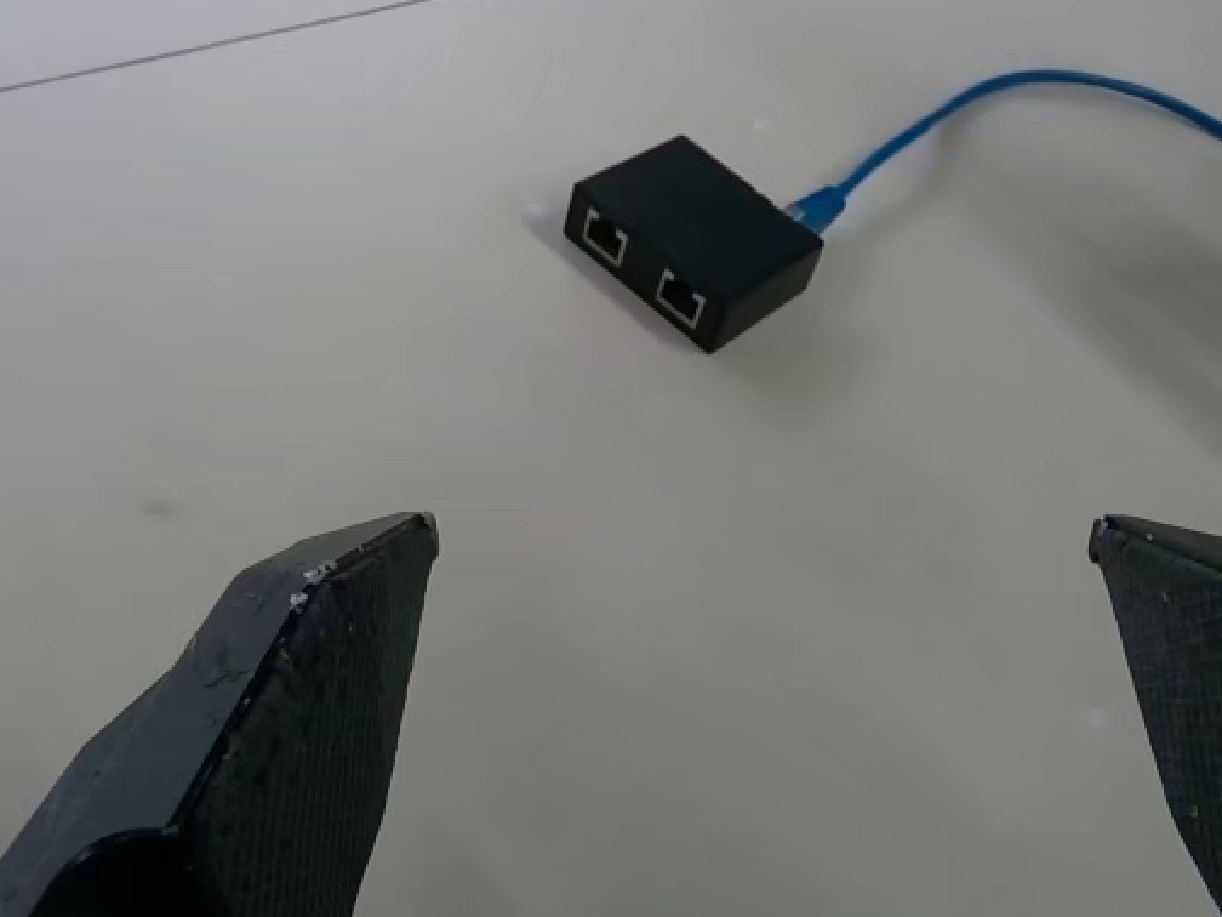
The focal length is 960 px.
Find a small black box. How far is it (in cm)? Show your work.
Position in the image: (667, 219)
Endpoints: (609, 169), (778, 307)
Span in the image = sqrt((778 - 609)^2 + (307 - 169)^2) = 218 px
Physical span ≈ 5.4 cm
Distance from the camera = focal length * physical span / span in the image = 960 * 5.4 / 218 = 23.8 cm
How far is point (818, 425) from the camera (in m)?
0.221
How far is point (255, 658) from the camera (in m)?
0.065
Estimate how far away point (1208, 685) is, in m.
0.080
